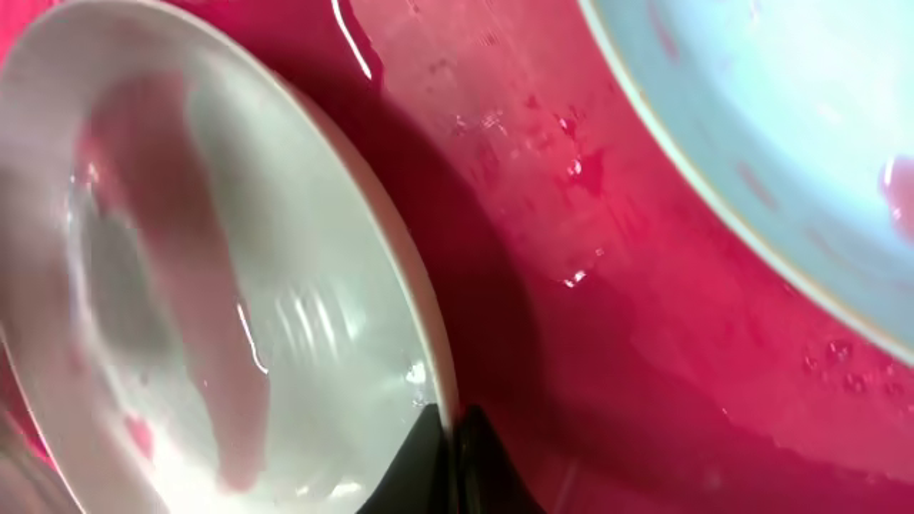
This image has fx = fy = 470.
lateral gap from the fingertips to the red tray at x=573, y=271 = 2.3 centimetres to the right
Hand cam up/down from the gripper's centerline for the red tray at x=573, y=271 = up
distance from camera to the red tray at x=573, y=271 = 8.7 centimetres
